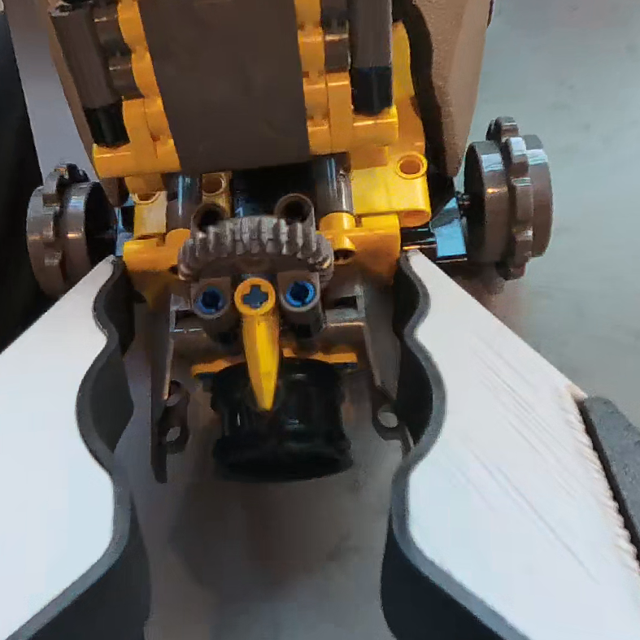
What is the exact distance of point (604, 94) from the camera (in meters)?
0.207

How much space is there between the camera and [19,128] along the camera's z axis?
0.332 meters

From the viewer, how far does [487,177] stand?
151 mm

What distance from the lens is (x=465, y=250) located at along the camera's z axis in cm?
16.7

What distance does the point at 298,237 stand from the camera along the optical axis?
0.112 metres

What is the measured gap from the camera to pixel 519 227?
0.507 feet

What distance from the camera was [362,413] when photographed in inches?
6.64

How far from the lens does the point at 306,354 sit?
127 millimetres

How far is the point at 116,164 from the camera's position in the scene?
0.117 metres
